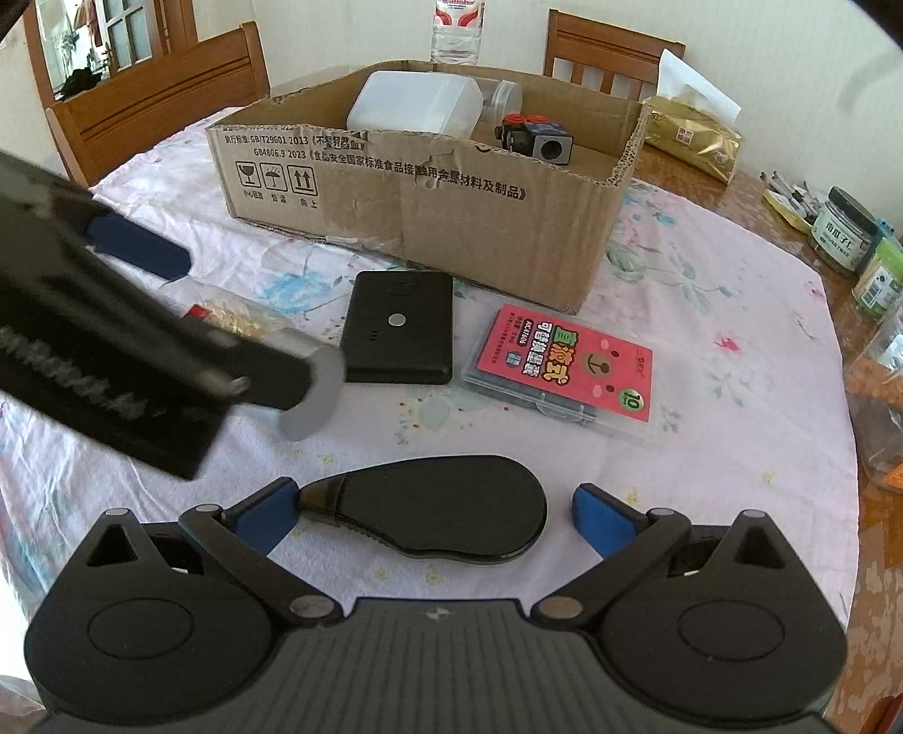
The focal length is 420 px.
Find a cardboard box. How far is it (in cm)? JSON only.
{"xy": [481, 212], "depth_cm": 17.6}
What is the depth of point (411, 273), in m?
0.211
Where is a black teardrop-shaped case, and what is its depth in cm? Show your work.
Location: (462, 508)
Edge pixels: (422, 458), (422, 557)
Size in the image = 557 - 458 = 99 px
Actual size: about 3.3 cm
Distance from the camera = focal length * actual size / size in the image = 420 * 3.3 / 99 = 14.0 cm
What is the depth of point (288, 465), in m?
0.156
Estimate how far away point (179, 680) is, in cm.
3.4
